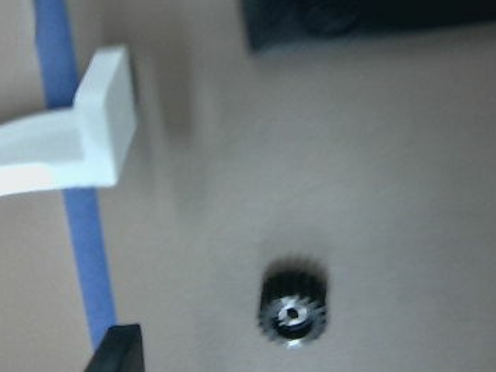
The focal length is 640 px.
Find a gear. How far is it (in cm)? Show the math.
Pixel: (293, 293)
Endpoints: (259, 308), (326, 308)
Size in the image = 326 − 259 = 67 px
Real size ≈ 2.1 cm
Distance from the camera = focal length × real size / size in the image = 640 × 2.1 / 67 = 20.1 cm
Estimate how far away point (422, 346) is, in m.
0.214
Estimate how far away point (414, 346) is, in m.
0.214
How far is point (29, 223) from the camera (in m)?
0.198
